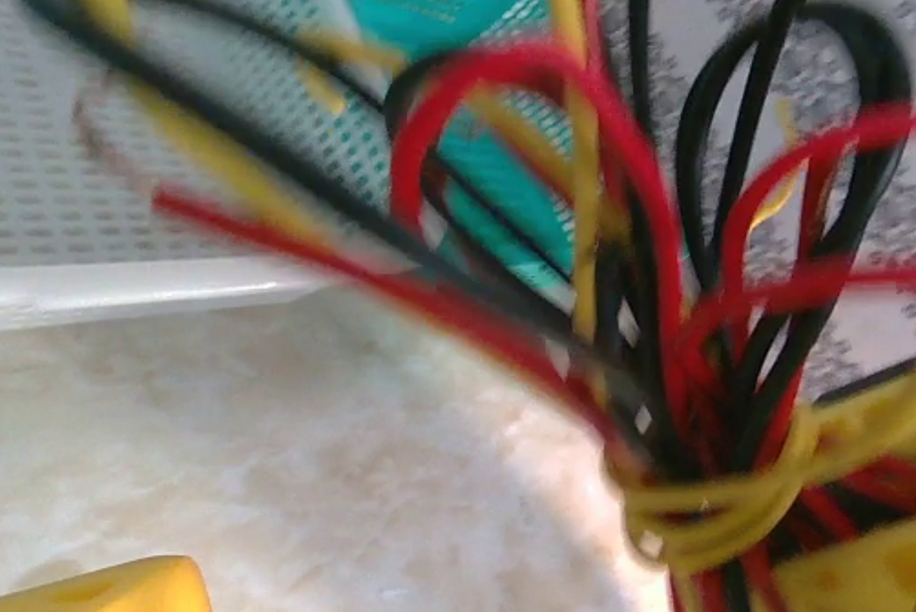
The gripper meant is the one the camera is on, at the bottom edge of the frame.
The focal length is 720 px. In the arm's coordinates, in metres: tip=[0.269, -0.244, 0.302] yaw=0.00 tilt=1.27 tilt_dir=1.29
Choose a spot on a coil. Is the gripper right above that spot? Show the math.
Coil: at (714, 506)
Going straight down, the gripper lands: below the picture
Error right in the picture ≈ 0.025 m
Error up in the picture ≈ 0.018 m
Picture right, in the arm's axes = (cos(yaw), sin(yaw)) = (cos(0.00), sin(0.00)) = (1.000, 0.000)
Picture up, in the arm's axes = (-sin(yaw), cos(yaw)) = (0.000, 1.000)
Move = error right · picture right + error up · picture up = 0.025 · (1.000, 0.000) + 0.018 · (0.000, 1.000) = (0.025, 0.018) m
Target = tip + move = (0.269, -0.244) + (0.025, 0.018) = (0.294, -0.226) m
Distance to move = √(0.025² + 0.018²) = 0.031 m
Lined up (within 0.02 m)? 0.031 ≥ 0.02, so no
